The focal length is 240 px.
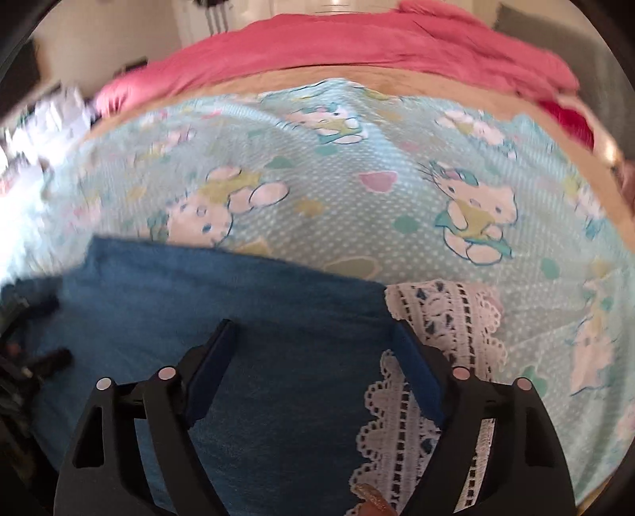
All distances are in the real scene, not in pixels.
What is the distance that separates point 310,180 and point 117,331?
0.184 meters

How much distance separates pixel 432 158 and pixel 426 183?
52 mm

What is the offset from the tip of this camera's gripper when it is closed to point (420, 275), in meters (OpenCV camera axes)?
(0.060, -0.028, 0.003)

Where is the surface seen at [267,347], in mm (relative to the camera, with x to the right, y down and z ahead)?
(-22, 40, 106)

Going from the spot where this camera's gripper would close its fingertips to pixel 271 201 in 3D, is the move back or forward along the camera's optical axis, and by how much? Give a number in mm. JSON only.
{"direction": "forward", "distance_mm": 48}

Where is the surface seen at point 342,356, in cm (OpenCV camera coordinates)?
(1.2, 4.2, 10.2)

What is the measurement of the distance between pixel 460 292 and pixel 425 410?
0.061 metres

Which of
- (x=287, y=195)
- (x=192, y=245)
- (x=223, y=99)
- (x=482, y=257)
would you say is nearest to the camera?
(x=482, y=257)

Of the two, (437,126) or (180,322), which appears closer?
(180,322)

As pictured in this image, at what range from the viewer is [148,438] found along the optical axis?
0.261ft

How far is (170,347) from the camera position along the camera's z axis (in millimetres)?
110

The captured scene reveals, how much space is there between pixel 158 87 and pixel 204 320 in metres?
0.738

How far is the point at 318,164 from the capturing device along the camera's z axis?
8.00 inches

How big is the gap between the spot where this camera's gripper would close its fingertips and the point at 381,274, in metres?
0.047

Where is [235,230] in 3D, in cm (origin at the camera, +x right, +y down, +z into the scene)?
(-5.6, -2.2, 16.4)

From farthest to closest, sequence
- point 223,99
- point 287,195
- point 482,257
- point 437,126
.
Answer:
point 223,99 → point 437,126 → point 287,195 → point 482,257

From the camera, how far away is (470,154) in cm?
20.1

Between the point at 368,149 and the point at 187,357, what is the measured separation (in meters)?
0.220

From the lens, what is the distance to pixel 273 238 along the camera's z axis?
0.157m

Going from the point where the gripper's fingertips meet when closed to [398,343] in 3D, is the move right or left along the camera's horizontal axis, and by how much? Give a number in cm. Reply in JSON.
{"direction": "right", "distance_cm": 3.5}

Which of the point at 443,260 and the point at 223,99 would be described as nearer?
the point at 443,260

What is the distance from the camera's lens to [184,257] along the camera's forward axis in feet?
0.469

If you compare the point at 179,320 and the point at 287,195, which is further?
the point at 287,195

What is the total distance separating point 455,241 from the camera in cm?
14.2

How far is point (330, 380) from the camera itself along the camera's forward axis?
9.6cm

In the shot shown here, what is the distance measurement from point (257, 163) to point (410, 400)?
0.217m

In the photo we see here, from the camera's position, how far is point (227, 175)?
204 mm
